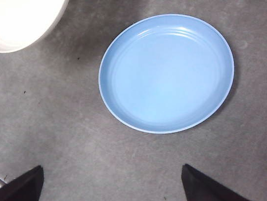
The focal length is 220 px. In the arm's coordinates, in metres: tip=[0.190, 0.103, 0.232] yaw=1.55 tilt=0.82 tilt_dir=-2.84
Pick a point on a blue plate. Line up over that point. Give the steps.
Blue plate: at (166, 72)
Spot straight below the gripper: (160, 196)
Error right in the image ~ 0.025 m
Error up in the image ~ 0.187 m
Image right, in the arm's axes = (cos(yaw), sin(yaw)) = (cos(1.55), sin(1.55)) = (0.021, 1.000)
Image up, in the arm's axes = (-sin(yaw), cos(yaw)) = (-1.000, 0.021)
Move = error right * image right + error up * image up = 0.025 * (0.021, 1.000) + 0.187 * (-1.000, 0.021) = (-0.186, 0.029) m
Target = tip + move = (0.190, 0.103) + (-0.186, 0.029) = (0.004, 0.132) m
Length of the move = sqrt((-0.186)**2 + 0.029**2) = 0.188 m
Already lined up (within 0.02 m)? 0.188 >= 0.02, so no
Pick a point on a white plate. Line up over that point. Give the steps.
White plate: at (10, 22)
Spot straight below the gripper: (160, 196)
Error right in the image ~ -0.206 m
Error up in the image ~ 0.260 m
Image right, in the arm's axes = (cos(yaw), sin(yaw)) = (cos(1.55), sin(1.55)) = (0.021, 1.000)
Image up, in the arm's axes = (-sin(yaw), cos(yaw)) = (-1.000, 0.021)
Move = error right * image right + error up * image up = -0.206 * (0.021, 1.000) + 0.260 * (-1.000, 0.021) = (-0.264, -0.201) m
Target = tip + move = (0.190, 0.103) + (-0.264, -0.201) = (-0.074, -0.098) m
Length of the move = sqrt((-0.264)**2 + (-0.201)**2) = 0.332 m
Already lined up (within 0.02 m)? 0.332 >= 0.02, so no
